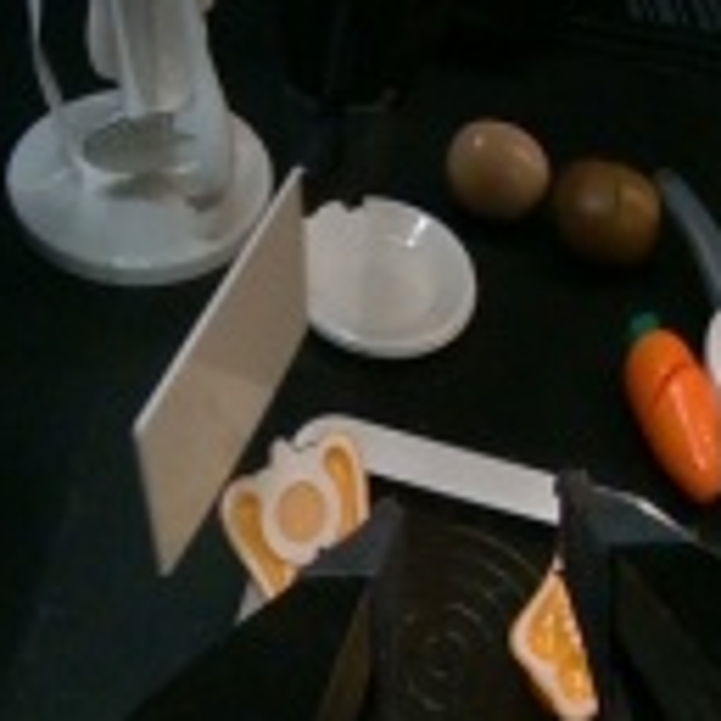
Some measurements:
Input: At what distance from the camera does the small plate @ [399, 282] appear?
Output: ~0.487 m
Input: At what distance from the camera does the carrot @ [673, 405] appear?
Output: ~0.415 m
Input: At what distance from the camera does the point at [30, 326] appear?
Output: ~0.449 m
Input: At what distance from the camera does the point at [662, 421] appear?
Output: ~0.416 m
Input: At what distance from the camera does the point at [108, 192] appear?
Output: ~0.501 m
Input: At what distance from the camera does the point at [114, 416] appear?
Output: ~0.415 m
